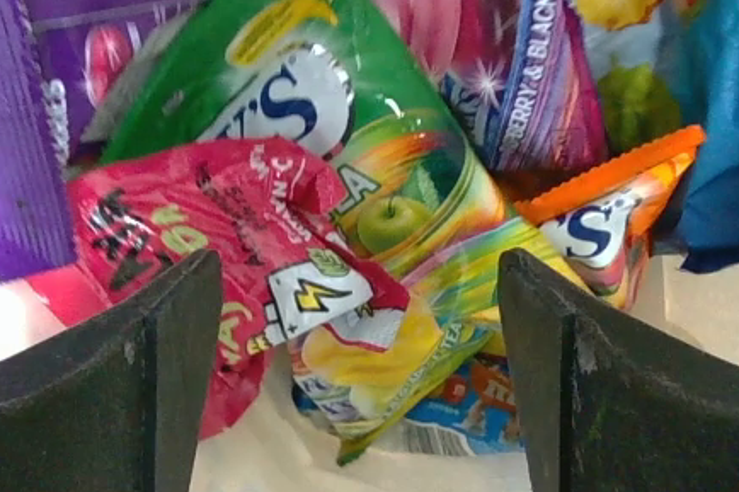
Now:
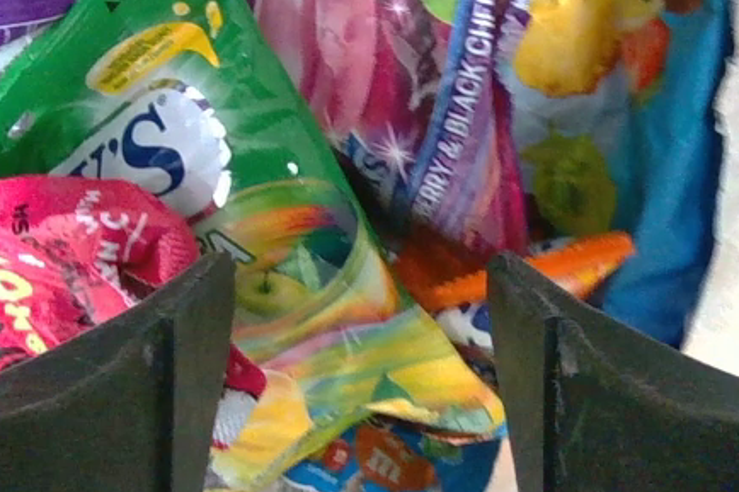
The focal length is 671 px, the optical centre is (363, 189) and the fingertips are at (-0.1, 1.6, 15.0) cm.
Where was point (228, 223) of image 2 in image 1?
[355, 157]
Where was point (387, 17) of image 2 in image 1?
out of view
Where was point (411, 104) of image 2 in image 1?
[495, 39]
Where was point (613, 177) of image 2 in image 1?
[675, 96]
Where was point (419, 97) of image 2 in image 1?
[502, 32]
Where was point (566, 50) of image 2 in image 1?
out of view
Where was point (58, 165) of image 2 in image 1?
[204, 132]
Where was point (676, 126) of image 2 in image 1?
[726, 28]
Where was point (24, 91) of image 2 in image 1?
[177, 70]
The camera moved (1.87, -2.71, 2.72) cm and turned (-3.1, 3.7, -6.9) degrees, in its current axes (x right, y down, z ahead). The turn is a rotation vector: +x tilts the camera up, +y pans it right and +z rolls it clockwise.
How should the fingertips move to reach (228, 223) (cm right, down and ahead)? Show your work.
Match in image 1: (355, 157)
Lens distortion: small
With the camera's turn undone = (355, 157) rotated by (3.1, -3.7, 6.9) degrees = (318, 117)
Disparity in y = 117 − 223 = -106 px
Pixels from centre = 117 − 189 = -72 px
Depth = (focal length × move down − pixels from centre × move ahead) / disparity = (671 × (-2.71) − (-72) × 2.72) / (-106) = (-1818.41 − (-195.84)) / (-106) = -1622.57 / (-106) = 15.3 cm
Right of the camera = (x − centre x) × depth / focal length = (228 − 363) × 15.3 / 671 = -3.1 cm
Down from the camera = (y − centre y) × depth / focal length = (223 − 189) × 15.3 / 671 = 0.8 cm
From the fingertips = (right, down, depth) − fingertips = (-3.1, 0.8, 15.3) − (-0.1, 1.6, 15.0) = (-3.0, -0.8, 0.3) cm
Would closing now pinch that exact spot? maybe
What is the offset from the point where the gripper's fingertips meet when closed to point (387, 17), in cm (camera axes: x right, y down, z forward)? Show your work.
Match in image 1: out of view, so can't triangulate
Depth by eye ≈ 14.8 cm
Right of the camera = (x − centre x) × depth / focal length = (387 − 363) × 14.8 / 671 = 0.5 cm
Down from the camera = (y − centre y) × depth / focal length = (17 − 189) × 14.8 / 671 = -3.8 cm
From the fingertips = (right, down, depth) − fingertips = (0.5, -3.8, 14.8) − (-0.1, 1.6, 15.0) = (0.6, -5.4, -0.2) cm
Would closing now pinch that exact spot? no
